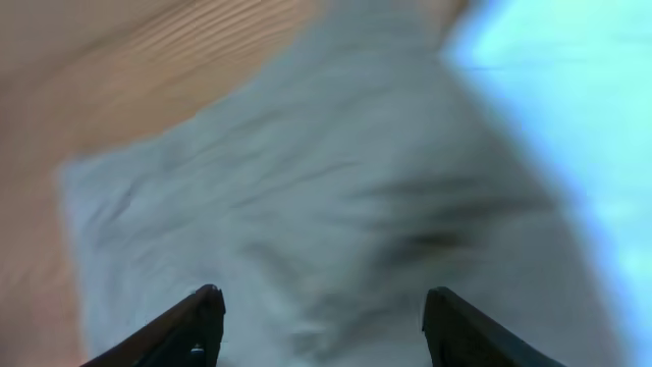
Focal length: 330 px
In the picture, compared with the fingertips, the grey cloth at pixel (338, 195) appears higher.
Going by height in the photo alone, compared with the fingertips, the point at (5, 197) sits higher.
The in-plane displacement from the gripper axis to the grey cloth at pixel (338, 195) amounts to 1.4 centimeters to the right and 7.2 centimeters down.
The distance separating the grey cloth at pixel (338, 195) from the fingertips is 22.4 centimeters.
